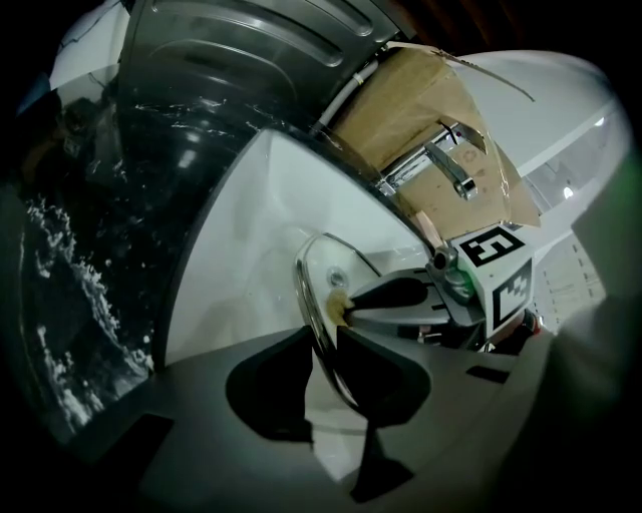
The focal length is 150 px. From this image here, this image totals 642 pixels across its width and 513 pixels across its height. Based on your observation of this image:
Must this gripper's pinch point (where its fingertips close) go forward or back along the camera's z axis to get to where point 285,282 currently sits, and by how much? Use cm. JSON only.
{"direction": "forward", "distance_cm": 7.7}

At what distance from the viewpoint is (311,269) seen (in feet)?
0.86

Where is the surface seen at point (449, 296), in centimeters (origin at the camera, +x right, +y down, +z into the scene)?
(12.2, 3.9, 11.6)

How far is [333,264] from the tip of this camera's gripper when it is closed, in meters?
0.20

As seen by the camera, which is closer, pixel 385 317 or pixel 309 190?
pixel 385 317

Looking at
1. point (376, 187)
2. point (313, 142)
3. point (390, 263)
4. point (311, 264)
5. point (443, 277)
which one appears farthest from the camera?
point (390, 263)

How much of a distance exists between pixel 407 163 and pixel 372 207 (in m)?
0.11

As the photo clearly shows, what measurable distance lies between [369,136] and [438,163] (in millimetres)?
143

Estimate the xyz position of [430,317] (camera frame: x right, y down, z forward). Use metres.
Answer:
(0.097, 0.055, 0.111)

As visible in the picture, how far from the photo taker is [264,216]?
18.8 centimetres

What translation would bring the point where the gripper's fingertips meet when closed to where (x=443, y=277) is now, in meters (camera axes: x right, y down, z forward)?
(0.117, -0.031, 0.019)

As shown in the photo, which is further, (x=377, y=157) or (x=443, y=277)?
(x=377, y=157)

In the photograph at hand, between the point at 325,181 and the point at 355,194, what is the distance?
0.05 m

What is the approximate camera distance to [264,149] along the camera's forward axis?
15.2 centimetres

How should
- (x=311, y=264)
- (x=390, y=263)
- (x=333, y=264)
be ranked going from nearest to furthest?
(x=311, y=264), (x=333, y=264), (x=390, y=263)

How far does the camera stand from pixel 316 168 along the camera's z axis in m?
0.19

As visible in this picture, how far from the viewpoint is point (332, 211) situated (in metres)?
0.25

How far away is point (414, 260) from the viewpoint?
14.13 inches

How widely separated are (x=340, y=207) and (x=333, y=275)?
0.13m

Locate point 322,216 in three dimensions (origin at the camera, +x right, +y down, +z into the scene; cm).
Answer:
(0.2, -6.7, 25.7)

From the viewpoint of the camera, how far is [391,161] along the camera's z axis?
258 millimetres

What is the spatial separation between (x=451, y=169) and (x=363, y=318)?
22.2 cm

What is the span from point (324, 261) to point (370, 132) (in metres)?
0.28

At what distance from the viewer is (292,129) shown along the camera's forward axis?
14.0cm

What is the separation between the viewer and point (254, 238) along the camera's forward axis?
15.8 centimetres

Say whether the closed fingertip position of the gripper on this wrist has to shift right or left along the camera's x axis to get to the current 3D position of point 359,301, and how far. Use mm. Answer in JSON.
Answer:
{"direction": "right", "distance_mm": 36}
